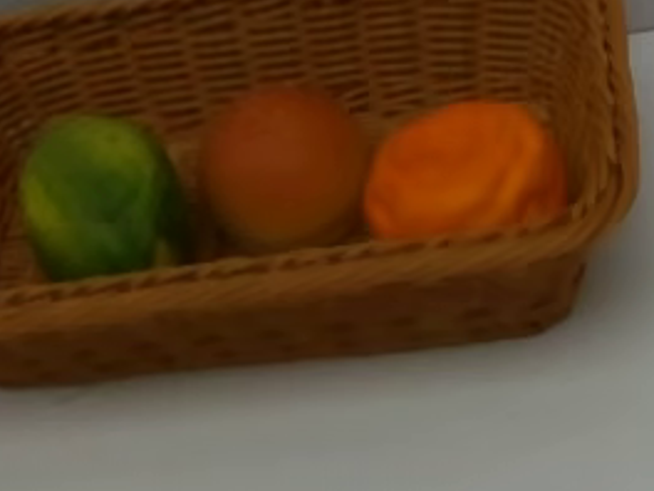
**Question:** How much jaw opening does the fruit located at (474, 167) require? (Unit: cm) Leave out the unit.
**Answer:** 6.9

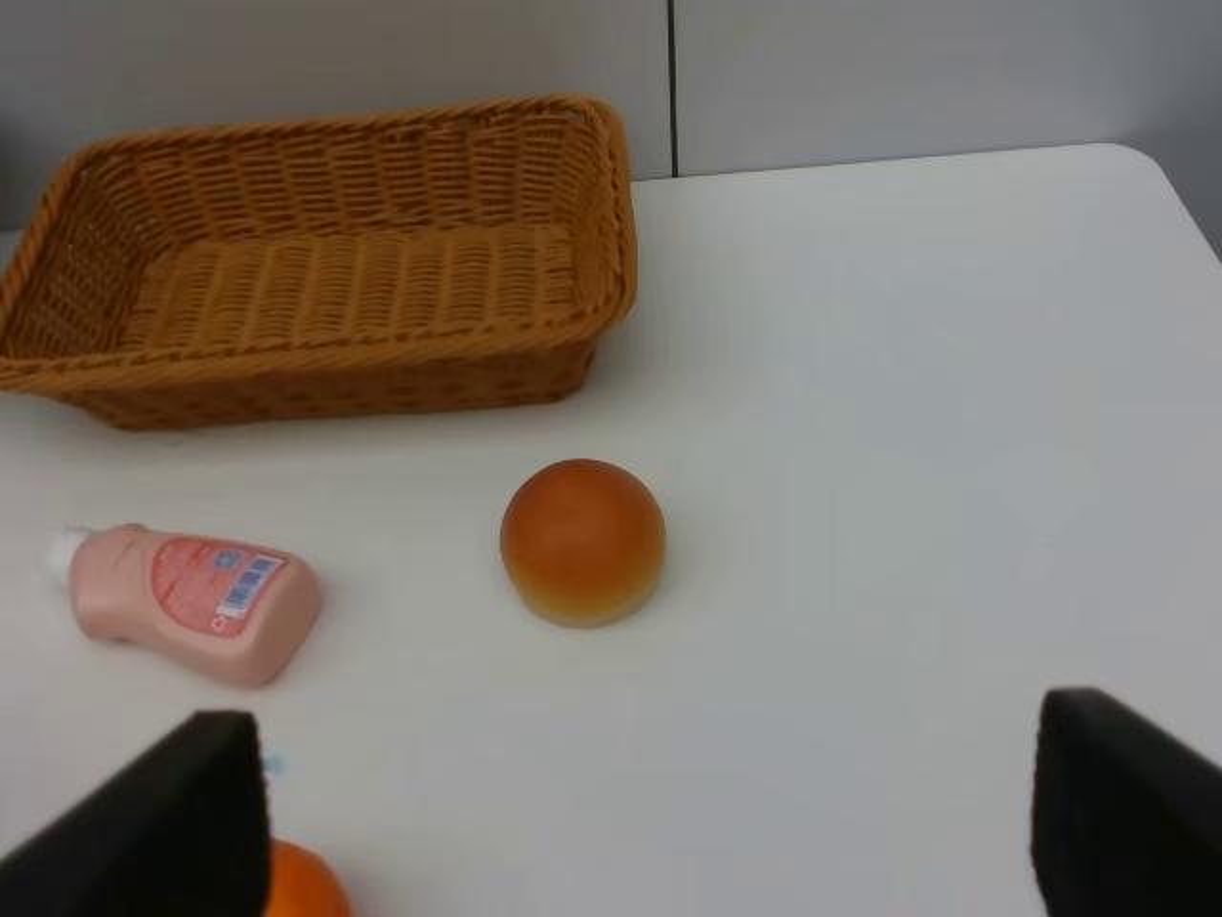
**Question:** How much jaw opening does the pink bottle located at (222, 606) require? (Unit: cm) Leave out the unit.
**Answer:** 4.5

